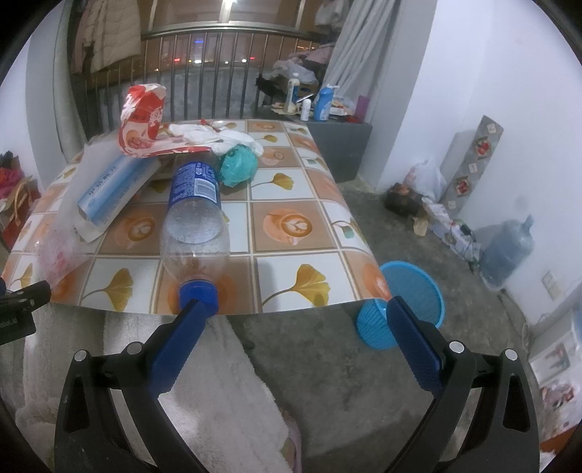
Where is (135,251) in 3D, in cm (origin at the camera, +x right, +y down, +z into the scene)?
(-17.4, 1.2, 19.7)

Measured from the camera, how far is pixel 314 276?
21.7 cm

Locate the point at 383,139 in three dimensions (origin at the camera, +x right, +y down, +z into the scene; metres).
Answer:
(0.536, -0.625, 1.225)

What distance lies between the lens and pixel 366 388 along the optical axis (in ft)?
1.968

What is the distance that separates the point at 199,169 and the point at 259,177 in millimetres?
128

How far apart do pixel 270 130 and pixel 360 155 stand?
37.68 inches

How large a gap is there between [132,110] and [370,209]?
48.61 inches

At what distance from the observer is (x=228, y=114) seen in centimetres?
204.0

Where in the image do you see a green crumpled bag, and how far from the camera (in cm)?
(238,166), 25.0 cm

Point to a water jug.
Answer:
(507, 249)

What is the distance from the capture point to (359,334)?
0.730 metres

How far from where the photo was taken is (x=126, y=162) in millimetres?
221

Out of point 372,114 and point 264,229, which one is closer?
point 264,229

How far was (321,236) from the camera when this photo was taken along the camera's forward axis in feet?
0.847

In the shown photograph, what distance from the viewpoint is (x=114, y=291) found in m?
0.159

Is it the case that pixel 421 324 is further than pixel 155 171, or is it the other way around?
pixel 155 171

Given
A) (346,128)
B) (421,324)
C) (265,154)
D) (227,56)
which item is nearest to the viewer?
(421,324)

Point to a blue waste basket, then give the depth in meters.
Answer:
(419, 291), 0.645 meters

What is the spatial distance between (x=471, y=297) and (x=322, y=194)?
1.094 m

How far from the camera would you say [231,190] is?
29.6 cm

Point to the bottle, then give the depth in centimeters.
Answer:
(195, 215), 17.5 centimeters
